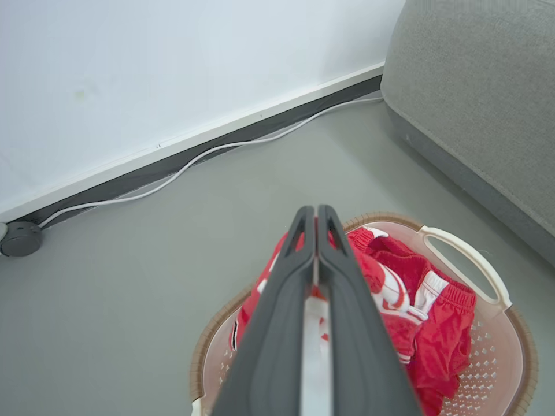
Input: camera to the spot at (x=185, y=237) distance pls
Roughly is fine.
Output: about 46 cm
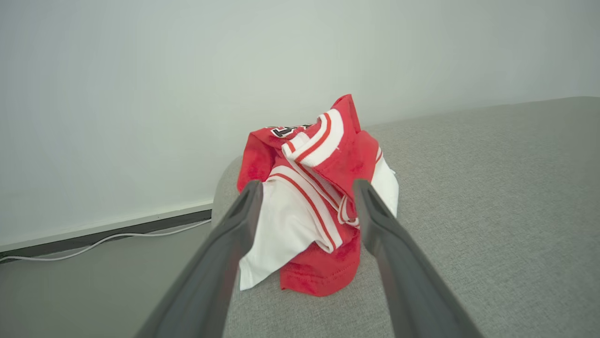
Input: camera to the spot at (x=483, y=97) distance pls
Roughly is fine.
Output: about 64 cm
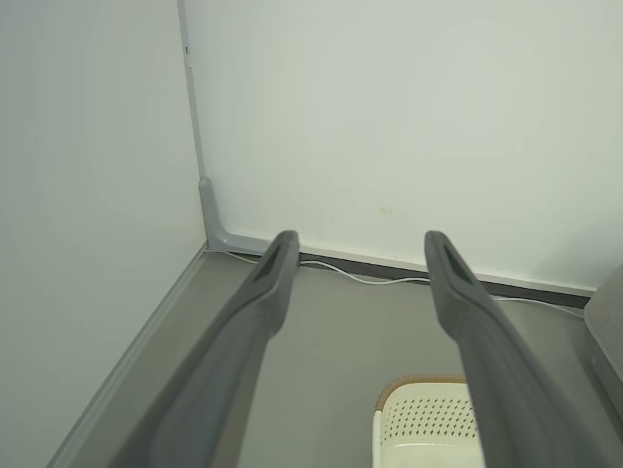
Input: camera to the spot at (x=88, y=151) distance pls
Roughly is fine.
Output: about 39 cm
